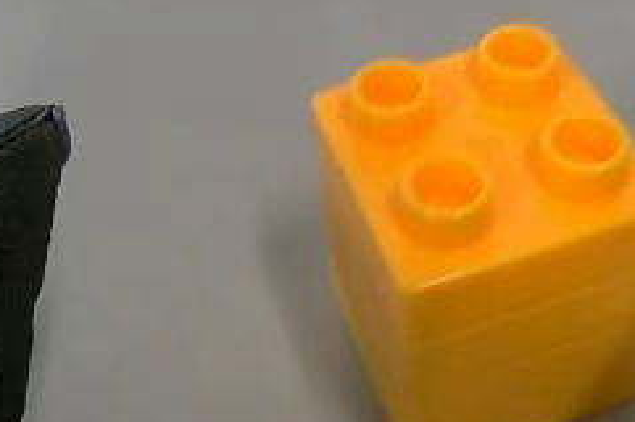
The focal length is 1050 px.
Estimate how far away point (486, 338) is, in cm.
11.4
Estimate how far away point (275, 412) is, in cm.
13.2
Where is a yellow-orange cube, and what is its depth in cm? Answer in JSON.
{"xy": [496, 243], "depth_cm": 10.8}
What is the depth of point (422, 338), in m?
0.110
